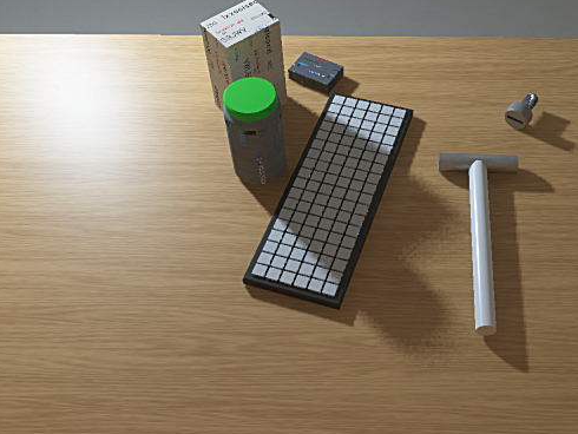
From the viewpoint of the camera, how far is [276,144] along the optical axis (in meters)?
1.10

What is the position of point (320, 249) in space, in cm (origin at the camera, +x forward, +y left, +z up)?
(105.8, -4.1, -4.2)

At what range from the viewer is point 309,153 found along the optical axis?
1.16 metres

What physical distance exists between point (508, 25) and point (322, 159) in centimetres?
155.9

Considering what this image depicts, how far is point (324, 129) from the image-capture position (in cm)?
118.8

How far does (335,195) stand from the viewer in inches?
43.75

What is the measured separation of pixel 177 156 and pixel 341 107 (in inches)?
9.98

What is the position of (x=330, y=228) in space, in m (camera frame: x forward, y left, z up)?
(1.081, -0.056, -0.015)

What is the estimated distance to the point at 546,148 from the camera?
1.16m

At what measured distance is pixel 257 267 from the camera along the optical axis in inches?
41.25

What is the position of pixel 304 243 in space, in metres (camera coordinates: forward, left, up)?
(1.065, -0.021, -0.035)

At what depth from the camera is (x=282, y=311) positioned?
3.361 ft

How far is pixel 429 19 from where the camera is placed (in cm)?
252.0

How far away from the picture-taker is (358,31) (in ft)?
8.22

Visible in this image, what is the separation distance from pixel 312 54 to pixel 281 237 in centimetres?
35.5
